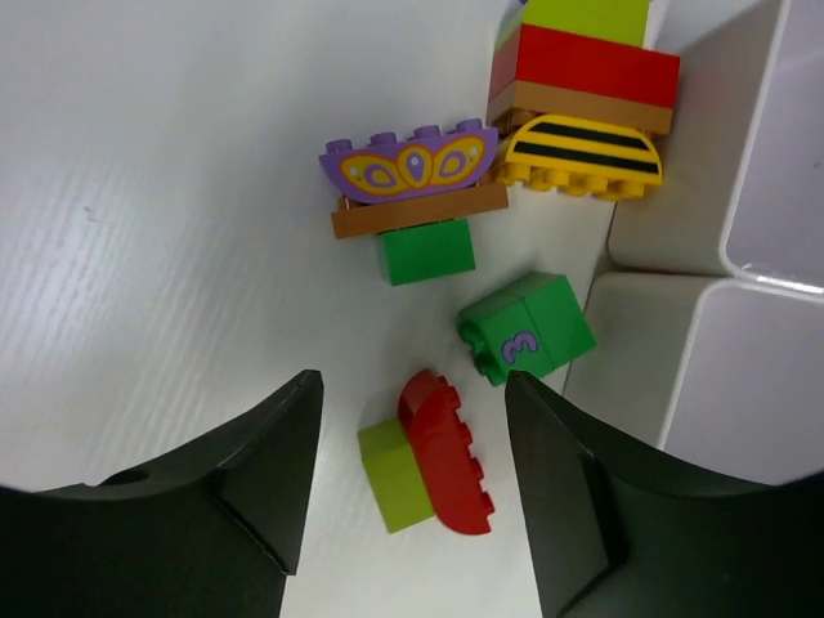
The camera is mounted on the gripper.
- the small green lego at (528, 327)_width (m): 0.045
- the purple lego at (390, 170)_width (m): 0.019
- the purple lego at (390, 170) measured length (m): 0.059
